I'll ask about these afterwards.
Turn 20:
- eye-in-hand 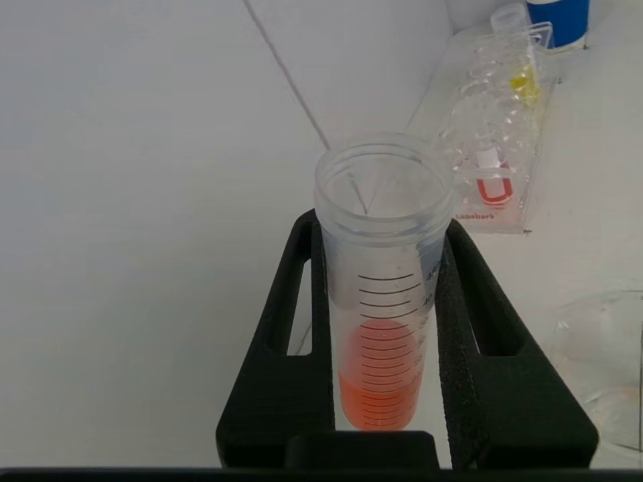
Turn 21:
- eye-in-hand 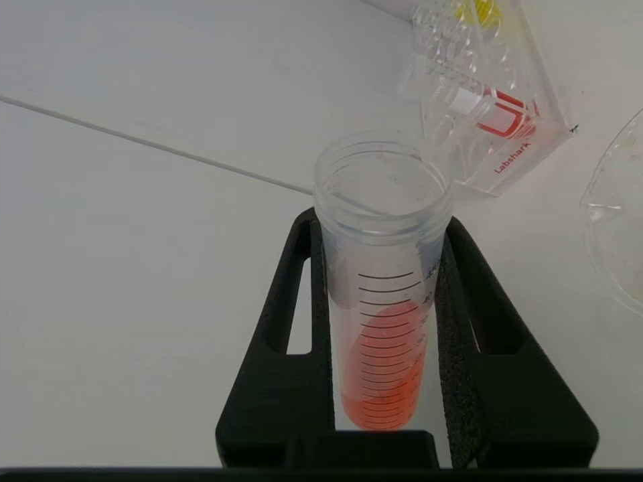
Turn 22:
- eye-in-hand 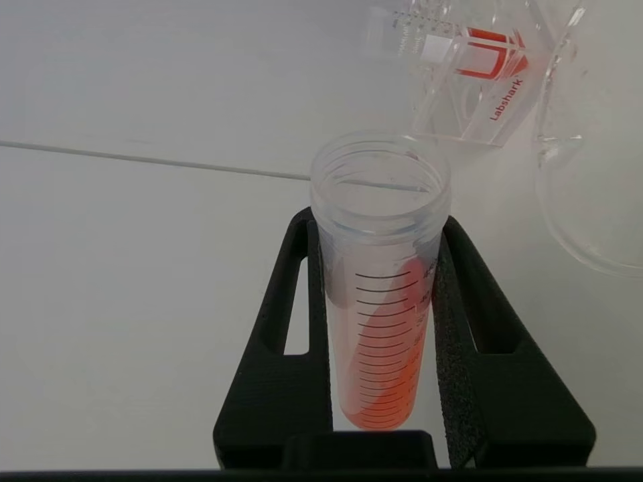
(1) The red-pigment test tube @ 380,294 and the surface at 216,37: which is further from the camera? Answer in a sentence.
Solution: The surface at 216,37, it's more distant.
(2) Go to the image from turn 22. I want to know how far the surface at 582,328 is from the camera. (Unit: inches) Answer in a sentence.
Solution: The surface at 582,328 sits about 9.8 inches away.
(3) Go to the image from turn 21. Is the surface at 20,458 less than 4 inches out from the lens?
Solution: no
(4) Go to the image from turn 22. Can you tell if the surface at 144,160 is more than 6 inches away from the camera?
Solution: yes
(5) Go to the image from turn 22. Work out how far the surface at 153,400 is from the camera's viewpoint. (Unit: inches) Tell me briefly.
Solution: Around 11.3 inches.
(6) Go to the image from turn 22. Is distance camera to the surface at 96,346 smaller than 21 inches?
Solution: yes
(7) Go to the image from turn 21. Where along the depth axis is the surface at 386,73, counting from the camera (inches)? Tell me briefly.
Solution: Depth: 21.3 inches.
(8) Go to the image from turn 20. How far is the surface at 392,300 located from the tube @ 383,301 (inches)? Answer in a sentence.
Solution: It's about 0.1 inches.
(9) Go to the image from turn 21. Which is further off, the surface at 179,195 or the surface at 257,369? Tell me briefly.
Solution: Looks like the surface at 179,195.
